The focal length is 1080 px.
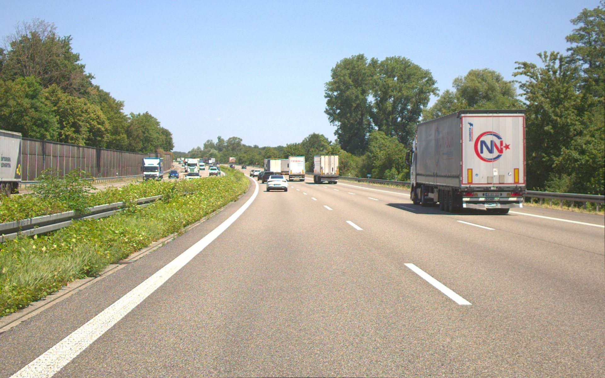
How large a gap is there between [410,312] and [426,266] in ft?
19.7

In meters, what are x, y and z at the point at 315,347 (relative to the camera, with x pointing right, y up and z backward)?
(0.14, -1.46, -9.80)

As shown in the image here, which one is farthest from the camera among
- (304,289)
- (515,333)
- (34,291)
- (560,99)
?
(560,99)

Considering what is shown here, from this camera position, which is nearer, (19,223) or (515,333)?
(515,333)

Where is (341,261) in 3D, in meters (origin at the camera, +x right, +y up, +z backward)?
(0.74, -1.37, -19.52)

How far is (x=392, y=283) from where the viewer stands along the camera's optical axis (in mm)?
15521

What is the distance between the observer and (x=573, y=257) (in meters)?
20.5

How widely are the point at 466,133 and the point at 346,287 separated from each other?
2891 cm

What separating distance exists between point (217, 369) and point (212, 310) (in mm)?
3735

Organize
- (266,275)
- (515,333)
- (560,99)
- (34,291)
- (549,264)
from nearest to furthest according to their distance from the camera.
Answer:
1. (515,333)
2. (34,291)
3. (266,275)
4. (549,264)
5. (560,99)

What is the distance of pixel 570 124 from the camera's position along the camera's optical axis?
63.9 meters

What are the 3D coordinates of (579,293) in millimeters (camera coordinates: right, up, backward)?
(3672, -1419, -14212)

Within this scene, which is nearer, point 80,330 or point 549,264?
point 80,330

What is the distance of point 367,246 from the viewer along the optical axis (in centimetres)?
2359

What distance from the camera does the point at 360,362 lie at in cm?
896

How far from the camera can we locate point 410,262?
19333 mm

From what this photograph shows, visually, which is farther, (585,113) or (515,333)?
(585,113)

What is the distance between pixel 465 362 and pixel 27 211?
33.6 ft

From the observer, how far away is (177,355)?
30.2 feet

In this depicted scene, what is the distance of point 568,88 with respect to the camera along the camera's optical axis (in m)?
64.9

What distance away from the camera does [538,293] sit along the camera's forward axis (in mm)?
14252

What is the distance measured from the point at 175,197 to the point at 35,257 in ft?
72.0

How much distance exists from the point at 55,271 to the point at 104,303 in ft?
4.20
